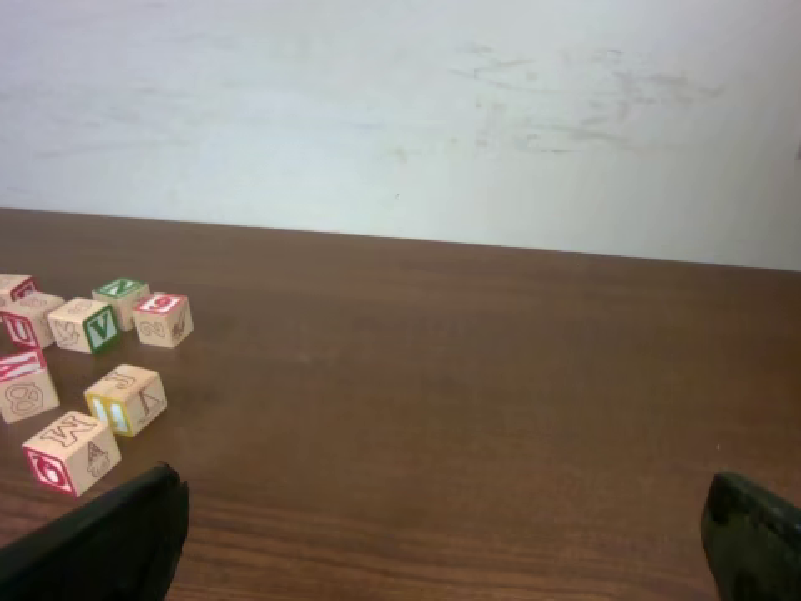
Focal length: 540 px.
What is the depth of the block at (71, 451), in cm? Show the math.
True size ≈ 4.1 cm
Edges: (52, 423), (93, 483)
Size in pixels = √((93 - 52)² + (483 - 423)²) = 73 px
Depth = focal length · true size / size in pixels = 540 · 4.1 / 73 = 30.3 cm
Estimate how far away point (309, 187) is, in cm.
61.7
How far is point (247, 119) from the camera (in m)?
0.58
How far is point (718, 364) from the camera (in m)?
0.45
